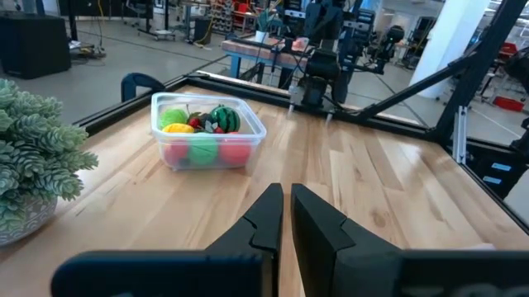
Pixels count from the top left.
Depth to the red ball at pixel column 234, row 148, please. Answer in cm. Depth: 39.8 centimeters.
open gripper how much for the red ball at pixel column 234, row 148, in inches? Roughly 1.9 inches.
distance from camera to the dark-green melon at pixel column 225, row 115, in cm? 47.8 centimeters, roughly.
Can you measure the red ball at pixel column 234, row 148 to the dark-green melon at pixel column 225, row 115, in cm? I'd say 10.3 centimeters.
